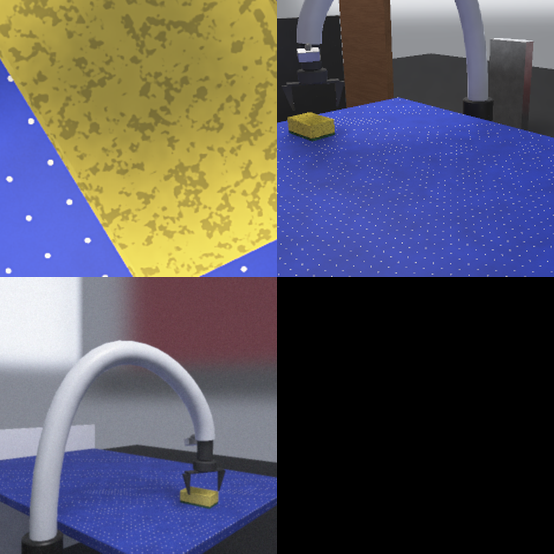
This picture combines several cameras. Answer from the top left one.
### For this image, is the sponge at (164, 85) less than 8 centimetres away from the camera? Answer yes or no.
No

### the camera and the point at (265, 195) more than 37 centimetres apart? Answer yes or no.
No

### How far from the camera would you say the point at (220, 178) is (cm)?
Roughly 14.9 centimetres

### How far back from the lens is the point at (197, 234) (cm)?
Roughly 15.3 centimetres

### What distance is there between the sponge at (164, 85) and the point at (182, 166) (cm)?
Roughly 2.2 centimetres

